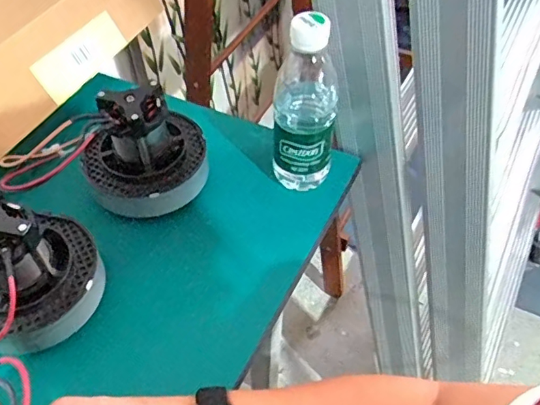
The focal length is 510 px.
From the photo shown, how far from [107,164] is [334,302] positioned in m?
0.944

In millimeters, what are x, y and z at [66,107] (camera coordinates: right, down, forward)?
(-258, -120, 640)

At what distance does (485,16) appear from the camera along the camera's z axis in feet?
1.415

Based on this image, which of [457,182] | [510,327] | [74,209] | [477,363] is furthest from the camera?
[510,327]

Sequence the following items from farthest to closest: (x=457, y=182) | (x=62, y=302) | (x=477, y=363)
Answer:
(x=477, y=363) → (x=457, y=182) → (x=62, y=302)

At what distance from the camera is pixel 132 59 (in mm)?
1115

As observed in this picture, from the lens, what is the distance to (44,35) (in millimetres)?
587

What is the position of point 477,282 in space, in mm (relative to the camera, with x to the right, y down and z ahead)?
(256, 99, 645)

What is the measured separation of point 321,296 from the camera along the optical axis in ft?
4.393

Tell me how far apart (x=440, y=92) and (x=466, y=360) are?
0.409 meters

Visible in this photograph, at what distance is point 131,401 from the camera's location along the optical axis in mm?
334

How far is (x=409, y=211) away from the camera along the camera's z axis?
0.616 metres

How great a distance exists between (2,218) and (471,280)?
0.530 meters

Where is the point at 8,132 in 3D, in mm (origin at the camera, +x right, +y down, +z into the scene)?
(-280, -75, 535)

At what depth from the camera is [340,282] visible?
4.232 feet

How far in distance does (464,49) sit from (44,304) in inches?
16.22

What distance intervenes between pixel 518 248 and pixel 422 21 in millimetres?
1009

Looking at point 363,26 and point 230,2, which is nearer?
point 363,26

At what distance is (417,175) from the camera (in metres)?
0.574

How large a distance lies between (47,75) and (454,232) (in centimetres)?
50.1

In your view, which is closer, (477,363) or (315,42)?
(315,42)

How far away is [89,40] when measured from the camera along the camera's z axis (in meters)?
0.620
